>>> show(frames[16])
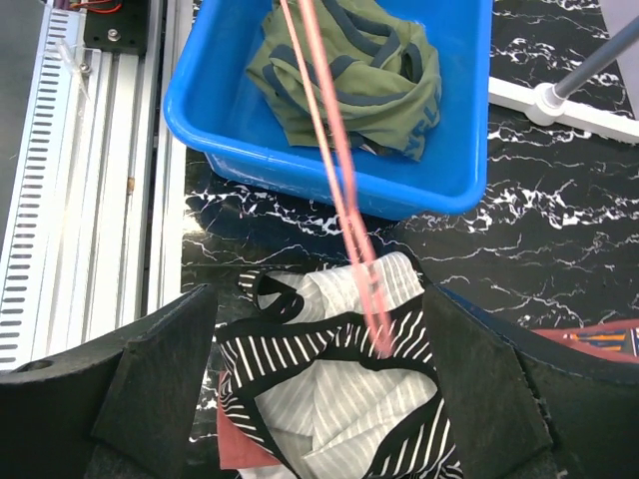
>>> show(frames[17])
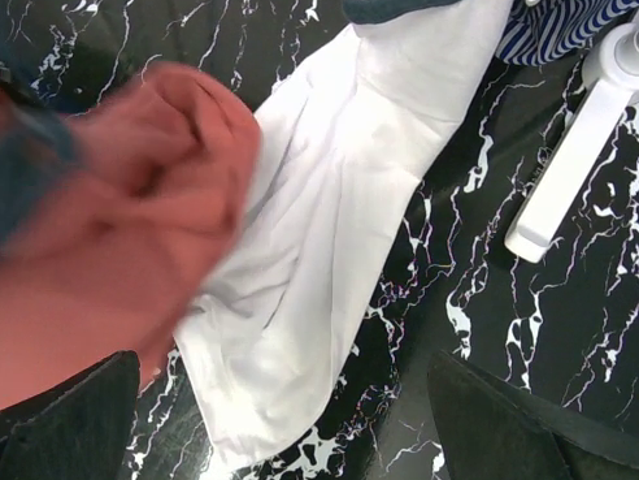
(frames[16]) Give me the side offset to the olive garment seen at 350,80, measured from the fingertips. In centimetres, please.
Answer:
3.3 centimetres right
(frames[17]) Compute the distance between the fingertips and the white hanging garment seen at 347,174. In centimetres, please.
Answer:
27.8 centimetres
